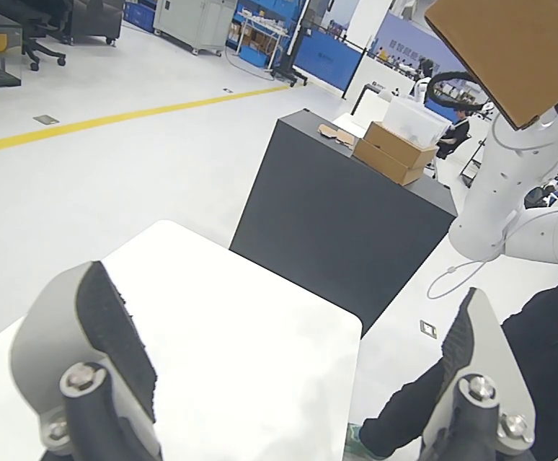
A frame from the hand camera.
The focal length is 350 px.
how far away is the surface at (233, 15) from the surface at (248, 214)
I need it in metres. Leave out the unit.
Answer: 5.82
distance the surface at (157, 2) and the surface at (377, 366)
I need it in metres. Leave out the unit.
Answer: 5.81
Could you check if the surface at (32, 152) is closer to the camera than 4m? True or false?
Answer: True.
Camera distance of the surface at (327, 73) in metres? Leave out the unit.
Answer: 6.63
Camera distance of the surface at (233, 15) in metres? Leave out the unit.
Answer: 6.07
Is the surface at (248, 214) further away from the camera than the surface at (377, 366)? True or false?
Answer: False.
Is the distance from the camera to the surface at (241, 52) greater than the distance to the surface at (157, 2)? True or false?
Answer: True.
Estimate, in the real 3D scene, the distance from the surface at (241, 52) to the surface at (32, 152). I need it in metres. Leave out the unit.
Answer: 5.04
